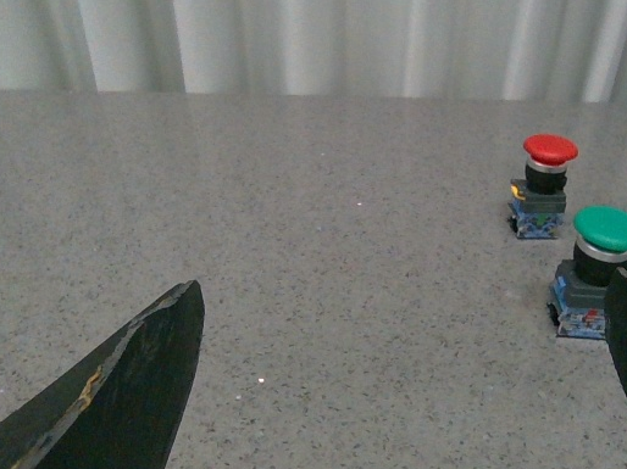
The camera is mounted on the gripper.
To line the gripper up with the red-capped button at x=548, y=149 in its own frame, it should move 13.4 cm right and 8.0 cm down.
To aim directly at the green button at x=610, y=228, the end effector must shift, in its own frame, down.
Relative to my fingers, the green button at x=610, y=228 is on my right.
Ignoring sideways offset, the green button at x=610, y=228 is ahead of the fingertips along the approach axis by 13.9 cm.
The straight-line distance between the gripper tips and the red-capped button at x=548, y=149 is 28.6 cm.
